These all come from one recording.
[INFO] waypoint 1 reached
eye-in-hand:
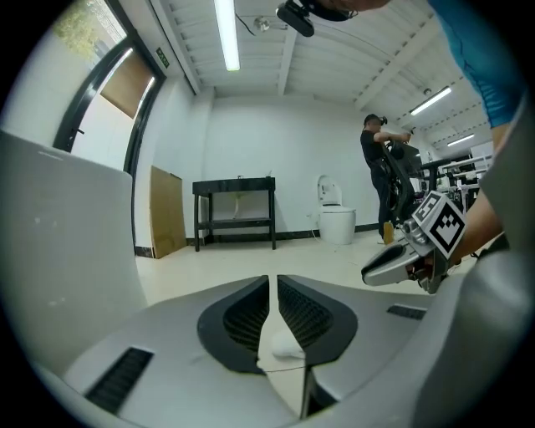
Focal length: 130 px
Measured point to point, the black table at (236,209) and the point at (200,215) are 1.8 feet apart.
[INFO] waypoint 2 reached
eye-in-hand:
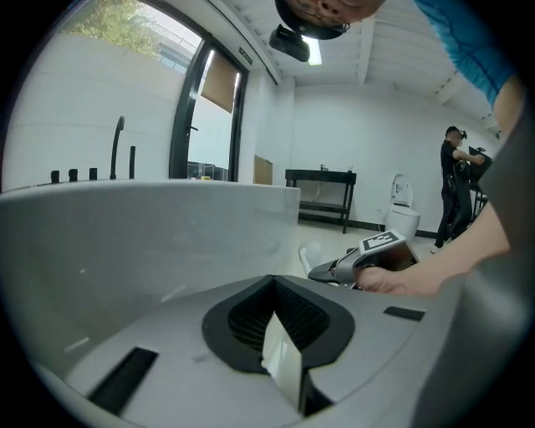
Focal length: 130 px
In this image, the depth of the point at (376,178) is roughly 5.6 feet.
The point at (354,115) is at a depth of 5.4 feet.
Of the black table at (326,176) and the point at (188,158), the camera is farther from the black table at (326,176).
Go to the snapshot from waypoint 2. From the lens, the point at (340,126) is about 5.9 feet away.
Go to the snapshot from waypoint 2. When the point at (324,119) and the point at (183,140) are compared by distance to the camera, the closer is the point at (183,140).
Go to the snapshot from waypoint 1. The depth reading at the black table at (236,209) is 5.6 feet.
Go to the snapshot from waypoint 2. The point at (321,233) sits 5.4 feet from the camera.
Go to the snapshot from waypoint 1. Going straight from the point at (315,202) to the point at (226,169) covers 5.0 feet.
